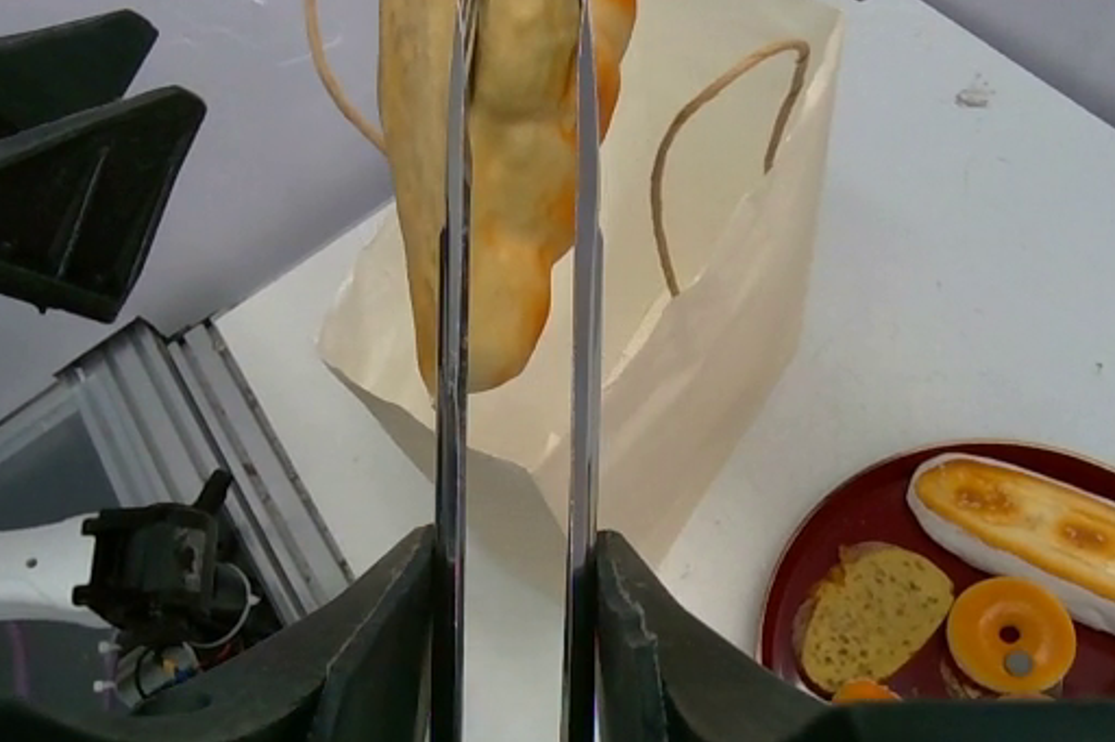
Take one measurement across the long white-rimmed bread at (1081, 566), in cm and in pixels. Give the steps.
Real size ≈ 7.0 cm
Opposite edges: (1065, 604), (1109, 502)
Apparent size = √((1109 − 1065)² + (604 − 502)²) = 111 px
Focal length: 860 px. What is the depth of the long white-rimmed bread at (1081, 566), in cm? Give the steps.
Depth = focal length × real size / apparent size = 860 × 7.0 / 111 = 54.2 cm
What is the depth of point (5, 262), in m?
0.281
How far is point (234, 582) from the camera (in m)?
0.632
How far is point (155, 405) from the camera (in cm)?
76.8
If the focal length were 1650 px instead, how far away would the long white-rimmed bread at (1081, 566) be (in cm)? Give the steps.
Depth = focal length × real size / apparent size = 1650 × 7.0 / 111 = 104.1 cm
